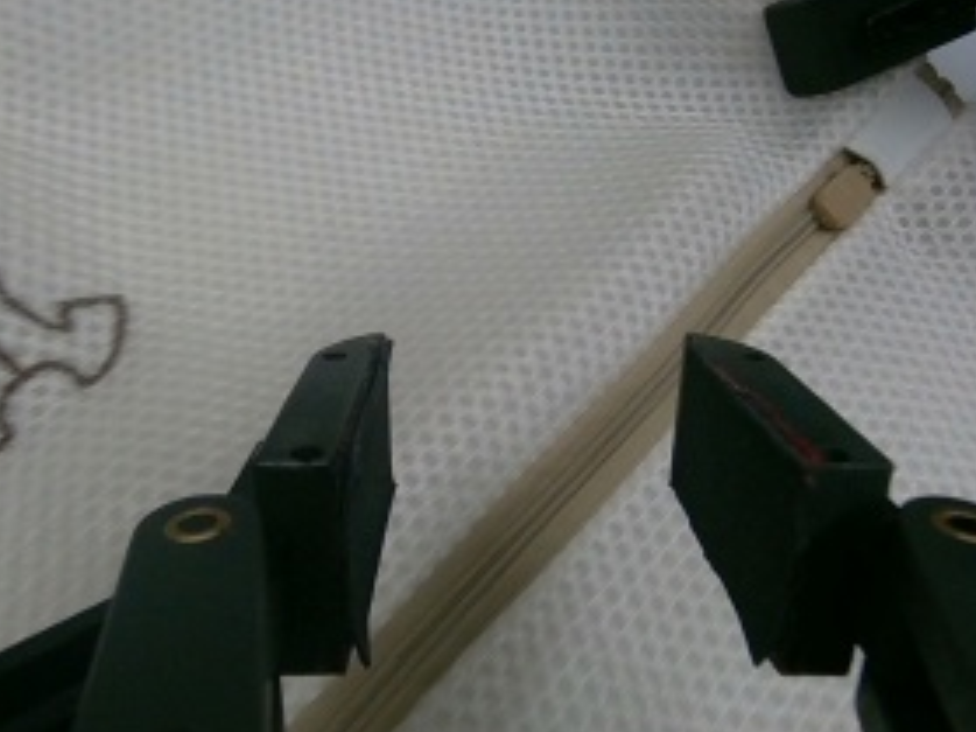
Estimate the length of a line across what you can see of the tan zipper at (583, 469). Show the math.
Actual size: about 1.5 cm
Edges: (554, 443), (611, 495)
Size in pixels = sqrt((611 - 554)^2 + (495 - 443)^2) = 77 px
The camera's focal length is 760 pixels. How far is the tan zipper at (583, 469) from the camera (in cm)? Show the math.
Distance = focal length * actual size / size in pixels = 760 * 1.5 / 77 = 14.8 cm
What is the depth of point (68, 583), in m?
0.12
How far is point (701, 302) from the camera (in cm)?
17.6
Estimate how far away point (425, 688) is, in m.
0.13
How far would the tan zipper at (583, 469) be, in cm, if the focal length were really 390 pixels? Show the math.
Distance = focal length * actual size / size in pixels = 390 * 1.5 / 77 = 7.6 cm
